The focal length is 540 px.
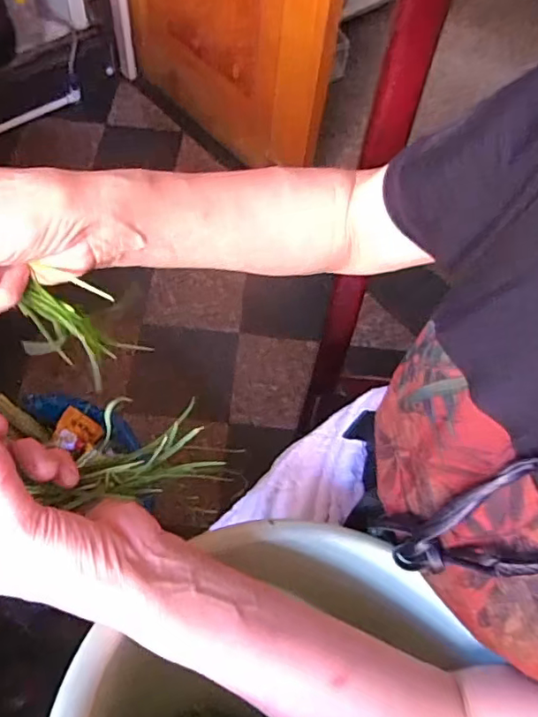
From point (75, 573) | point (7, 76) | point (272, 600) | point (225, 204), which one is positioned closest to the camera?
point (75, 573)

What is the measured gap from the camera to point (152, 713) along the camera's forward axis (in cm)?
45.9

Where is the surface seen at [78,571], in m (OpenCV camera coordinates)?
(-0.092, 0.103, 0.250)

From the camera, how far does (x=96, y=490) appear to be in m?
0.305

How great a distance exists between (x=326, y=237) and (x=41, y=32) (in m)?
1.617

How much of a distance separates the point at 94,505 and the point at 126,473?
0.095ft

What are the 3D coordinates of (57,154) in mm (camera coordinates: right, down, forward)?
(-653, -618, 1685)

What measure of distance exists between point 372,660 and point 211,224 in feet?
0.946

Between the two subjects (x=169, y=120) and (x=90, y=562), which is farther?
(x=169, y=120)

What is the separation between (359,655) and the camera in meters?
0.314

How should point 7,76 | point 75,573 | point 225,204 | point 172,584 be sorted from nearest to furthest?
point 75,573, point 172,584, point 225,204, point 7,76

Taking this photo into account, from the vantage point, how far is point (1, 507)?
251 millimetres

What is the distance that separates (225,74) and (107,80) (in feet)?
1.578

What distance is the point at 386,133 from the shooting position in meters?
0.440

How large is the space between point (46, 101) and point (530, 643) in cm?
182.7

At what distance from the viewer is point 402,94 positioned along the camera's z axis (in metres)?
0.420

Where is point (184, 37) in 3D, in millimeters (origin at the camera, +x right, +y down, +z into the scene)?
(-233, -850, 1514)

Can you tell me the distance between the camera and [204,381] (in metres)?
1.193

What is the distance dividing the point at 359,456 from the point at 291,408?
684 millimetres

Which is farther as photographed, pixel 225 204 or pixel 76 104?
pixel 76 104

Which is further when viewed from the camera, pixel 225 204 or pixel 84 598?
pixel 225 204

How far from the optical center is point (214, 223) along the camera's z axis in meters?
0.362

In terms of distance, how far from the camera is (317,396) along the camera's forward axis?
743 millimetres
